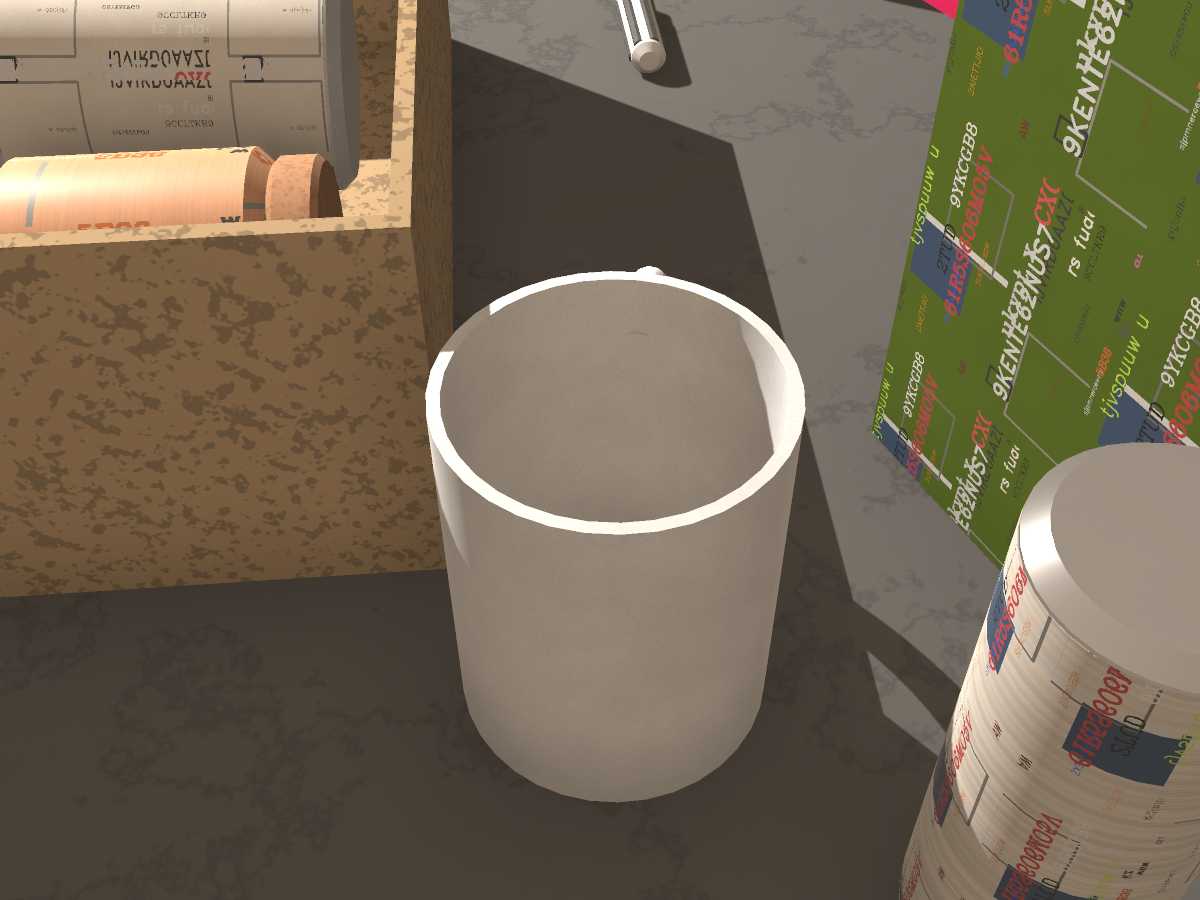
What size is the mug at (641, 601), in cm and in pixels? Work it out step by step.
Physical span ≈ 12.9 cm
Opposite edges: (597, 272), (668, 793)
Apparent span = √((668 - 597)² + (793 - 272)²) = 526 px
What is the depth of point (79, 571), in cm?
37.0
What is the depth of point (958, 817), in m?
0.262
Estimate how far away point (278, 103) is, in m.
0.408
